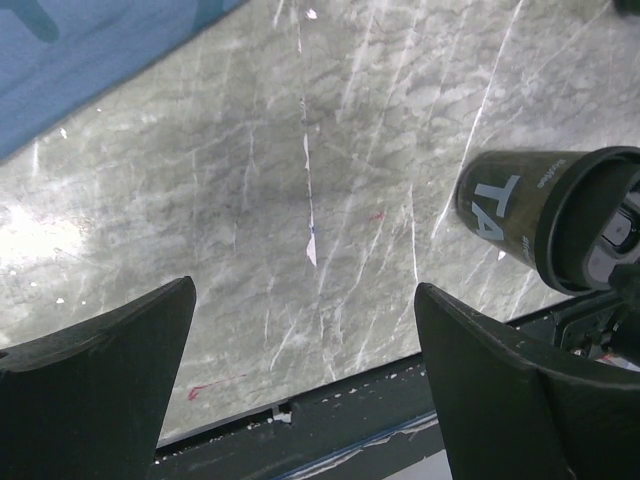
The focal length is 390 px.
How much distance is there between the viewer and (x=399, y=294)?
30.6 centimetres

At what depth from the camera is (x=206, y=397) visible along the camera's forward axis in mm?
268

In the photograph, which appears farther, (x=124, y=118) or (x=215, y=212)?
(x=215, y=212)

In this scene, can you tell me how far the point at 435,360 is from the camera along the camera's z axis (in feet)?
0.406

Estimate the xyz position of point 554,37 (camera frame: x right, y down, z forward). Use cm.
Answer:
(17.4, -15.1, 28.6)

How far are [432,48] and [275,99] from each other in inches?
4.36

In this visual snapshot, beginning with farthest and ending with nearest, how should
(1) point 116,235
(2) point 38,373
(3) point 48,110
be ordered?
(1) point 116,235 > (3) point 48,110 > (2) point 38,373

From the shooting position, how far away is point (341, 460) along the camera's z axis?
1.091 ft

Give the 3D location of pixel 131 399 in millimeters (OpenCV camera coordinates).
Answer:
(-49, 41, 101)

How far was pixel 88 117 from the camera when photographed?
19.0cm

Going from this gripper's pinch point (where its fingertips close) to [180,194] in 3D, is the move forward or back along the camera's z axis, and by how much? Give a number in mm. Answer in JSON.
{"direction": "forward", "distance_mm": 70}

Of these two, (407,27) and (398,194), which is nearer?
(407,27)

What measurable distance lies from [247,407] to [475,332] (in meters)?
0.232

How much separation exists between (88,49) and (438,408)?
0.209 m

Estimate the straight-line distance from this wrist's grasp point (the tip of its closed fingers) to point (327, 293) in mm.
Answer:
132

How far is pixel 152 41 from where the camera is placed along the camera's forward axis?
7.37 inches

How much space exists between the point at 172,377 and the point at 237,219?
122 millimetres

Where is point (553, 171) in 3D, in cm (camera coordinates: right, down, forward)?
(13.3, -4.0, 21.9)

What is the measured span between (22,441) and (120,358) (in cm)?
3.0

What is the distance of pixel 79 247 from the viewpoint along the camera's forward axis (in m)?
0.207

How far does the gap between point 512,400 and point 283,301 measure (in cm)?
20.3

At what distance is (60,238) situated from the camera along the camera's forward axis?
202mm

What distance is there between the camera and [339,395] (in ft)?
1.031

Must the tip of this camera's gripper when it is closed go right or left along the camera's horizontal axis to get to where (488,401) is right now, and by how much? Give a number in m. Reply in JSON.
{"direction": "right", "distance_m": 0.043}

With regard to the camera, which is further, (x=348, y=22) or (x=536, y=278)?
(x=536, y=278)

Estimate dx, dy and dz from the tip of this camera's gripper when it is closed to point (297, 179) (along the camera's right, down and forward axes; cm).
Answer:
(-0.7, -5.7, 9.4)

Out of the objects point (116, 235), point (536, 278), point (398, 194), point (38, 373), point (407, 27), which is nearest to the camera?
point (38, 373)
